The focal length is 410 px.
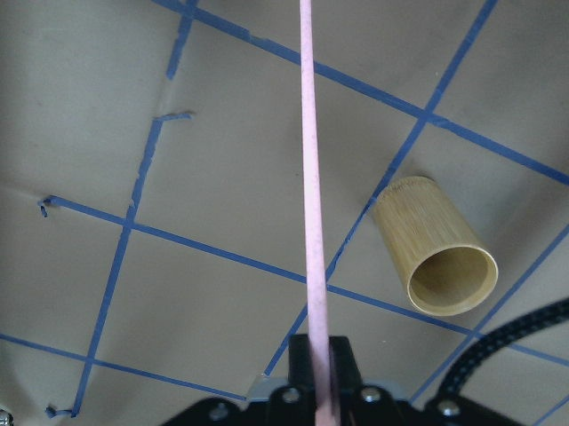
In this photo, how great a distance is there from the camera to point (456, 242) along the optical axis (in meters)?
0.348

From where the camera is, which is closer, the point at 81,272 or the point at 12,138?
the point at 12,138

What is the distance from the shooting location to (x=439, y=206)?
1.304ft

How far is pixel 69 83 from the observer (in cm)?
38.9

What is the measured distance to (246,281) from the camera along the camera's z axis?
0.516 metres

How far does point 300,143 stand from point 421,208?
137 mm

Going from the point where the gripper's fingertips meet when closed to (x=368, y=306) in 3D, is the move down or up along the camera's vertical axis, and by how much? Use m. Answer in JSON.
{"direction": "down", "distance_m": 0.066}

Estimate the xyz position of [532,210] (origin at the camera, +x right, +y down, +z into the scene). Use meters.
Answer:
(0.284, -0.003, 0.477)

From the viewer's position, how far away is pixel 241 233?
48.0cm

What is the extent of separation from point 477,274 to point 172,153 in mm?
321

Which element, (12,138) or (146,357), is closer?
(12,138)

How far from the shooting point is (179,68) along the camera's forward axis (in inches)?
15.19

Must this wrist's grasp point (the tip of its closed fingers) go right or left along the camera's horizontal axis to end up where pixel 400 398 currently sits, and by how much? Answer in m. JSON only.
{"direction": "right", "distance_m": 0.021}

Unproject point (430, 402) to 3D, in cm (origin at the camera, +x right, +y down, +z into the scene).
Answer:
(3.8, 5.0, 10.8)

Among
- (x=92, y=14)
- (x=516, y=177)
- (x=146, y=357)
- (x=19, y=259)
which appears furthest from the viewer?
(x=146, y=357)

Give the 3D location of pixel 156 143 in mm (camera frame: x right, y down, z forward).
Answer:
(-132, -71, 421)

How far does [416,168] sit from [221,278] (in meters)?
0.263

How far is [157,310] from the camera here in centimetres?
53.4

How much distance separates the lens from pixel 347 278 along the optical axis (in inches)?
20.41

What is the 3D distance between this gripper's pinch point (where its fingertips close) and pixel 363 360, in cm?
47.3

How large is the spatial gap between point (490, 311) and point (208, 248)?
383 mm

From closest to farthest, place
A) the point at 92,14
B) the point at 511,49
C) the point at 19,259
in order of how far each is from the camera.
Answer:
1. the point at 92,14
2. the point at 511,49
3. the point at 19,259

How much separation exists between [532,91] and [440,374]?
1.368 ft

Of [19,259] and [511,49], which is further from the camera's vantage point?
[19,259]

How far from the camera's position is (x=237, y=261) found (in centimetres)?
50.0

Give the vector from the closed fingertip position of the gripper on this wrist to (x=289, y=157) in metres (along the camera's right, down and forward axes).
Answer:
(-0.009, -0.116, 0.274)

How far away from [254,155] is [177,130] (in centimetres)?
8.1
